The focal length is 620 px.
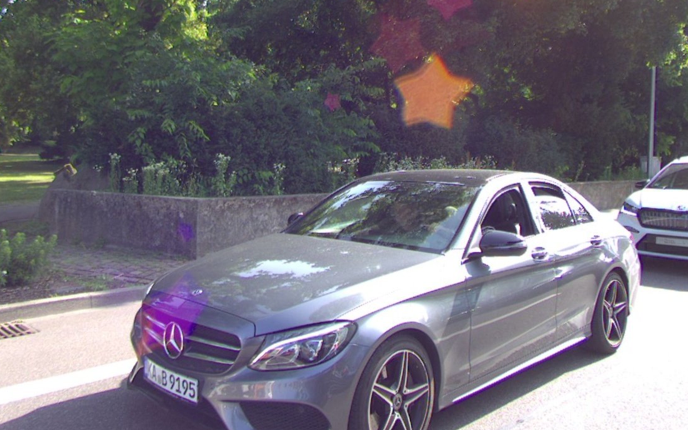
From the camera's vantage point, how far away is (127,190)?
8.72 meters

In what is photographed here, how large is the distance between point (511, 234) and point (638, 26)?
15337mm

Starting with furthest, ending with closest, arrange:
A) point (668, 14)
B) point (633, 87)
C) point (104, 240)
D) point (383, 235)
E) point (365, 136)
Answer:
point (633, 87)
point (668, 14)
point (365, 136)
point (104, 240)
point (383, 235)

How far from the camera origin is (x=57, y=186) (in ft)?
32.1

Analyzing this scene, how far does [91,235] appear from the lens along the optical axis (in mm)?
8644

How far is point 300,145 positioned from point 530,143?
29.0 feet

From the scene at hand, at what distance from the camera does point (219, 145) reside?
9.96m

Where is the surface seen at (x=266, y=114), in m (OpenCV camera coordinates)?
(-1.34, -1.65, 10.50)

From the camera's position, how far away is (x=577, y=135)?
21.0m

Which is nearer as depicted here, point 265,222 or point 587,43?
point 265,222

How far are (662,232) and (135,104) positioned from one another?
8.04 metres

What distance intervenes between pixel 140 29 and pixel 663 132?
66.3 ft

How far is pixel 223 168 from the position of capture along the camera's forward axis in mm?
10021

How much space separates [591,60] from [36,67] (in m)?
19.5

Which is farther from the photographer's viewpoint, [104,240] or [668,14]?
[668,14]

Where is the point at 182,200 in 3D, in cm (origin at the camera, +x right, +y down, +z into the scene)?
(-220, -18, 824)

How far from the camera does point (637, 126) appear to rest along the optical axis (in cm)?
2434

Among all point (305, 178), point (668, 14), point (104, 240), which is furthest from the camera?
point (668, 14)

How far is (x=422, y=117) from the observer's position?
47.8ft

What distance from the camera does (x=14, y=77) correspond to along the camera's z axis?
20652mm

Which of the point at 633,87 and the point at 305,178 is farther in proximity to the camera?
the point at 633,87

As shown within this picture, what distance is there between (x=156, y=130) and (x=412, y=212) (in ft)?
19.4

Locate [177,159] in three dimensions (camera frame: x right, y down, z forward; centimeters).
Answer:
(-258, -82, 935)
